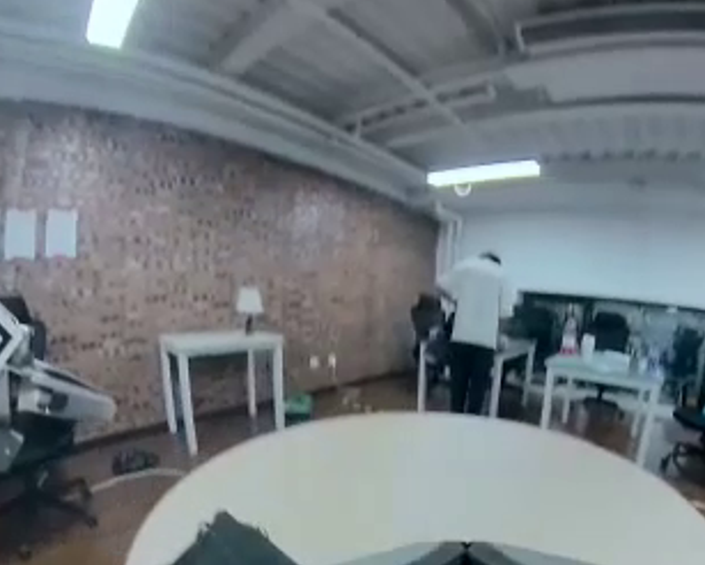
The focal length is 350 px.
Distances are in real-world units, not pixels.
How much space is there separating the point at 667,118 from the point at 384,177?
10.516ft

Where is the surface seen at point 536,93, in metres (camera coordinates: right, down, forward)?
(1.312, -1.582, 2.425)

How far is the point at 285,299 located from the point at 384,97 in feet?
7.063

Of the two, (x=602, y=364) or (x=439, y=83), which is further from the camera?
(x=439, y=83)

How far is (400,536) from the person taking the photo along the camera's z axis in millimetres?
473

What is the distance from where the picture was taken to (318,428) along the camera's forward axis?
90.6 centimetres

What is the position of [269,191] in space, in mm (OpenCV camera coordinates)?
(-799, -867, 3522)

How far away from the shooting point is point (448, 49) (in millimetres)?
2493

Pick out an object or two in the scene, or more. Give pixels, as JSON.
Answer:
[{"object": "bag", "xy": [214, 556]}]

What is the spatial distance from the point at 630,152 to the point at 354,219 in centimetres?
331.4

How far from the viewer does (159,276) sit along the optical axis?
2.861 meters

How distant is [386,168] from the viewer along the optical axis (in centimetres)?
442.4

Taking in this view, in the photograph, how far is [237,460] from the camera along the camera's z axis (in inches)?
28.87

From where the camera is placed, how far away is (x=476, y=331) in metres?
2.502

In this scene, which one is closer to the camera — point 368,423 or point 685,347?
point 368,423

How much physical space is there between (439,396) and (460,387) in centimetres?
142.6

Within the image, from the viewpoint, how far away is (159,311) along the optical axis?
285.2cm

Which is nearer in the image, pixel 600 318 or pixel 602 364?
pixel 602 364
